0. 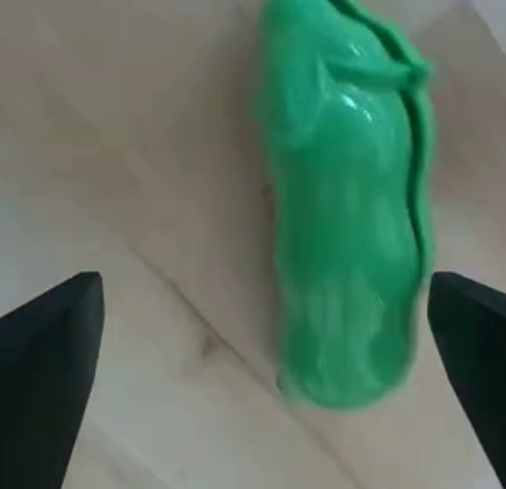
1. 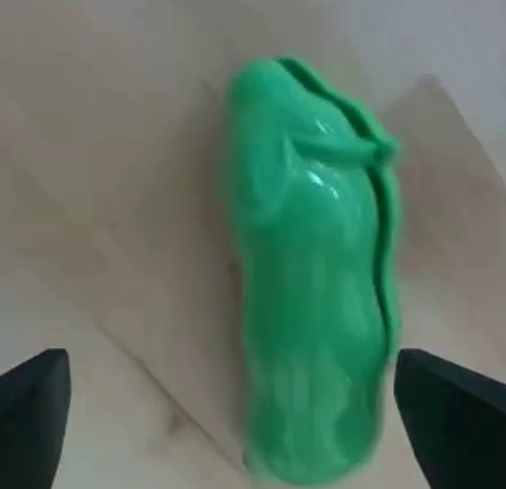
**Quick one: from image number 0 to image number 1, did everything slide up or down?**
down

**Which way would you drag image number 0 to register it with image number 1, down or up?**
down

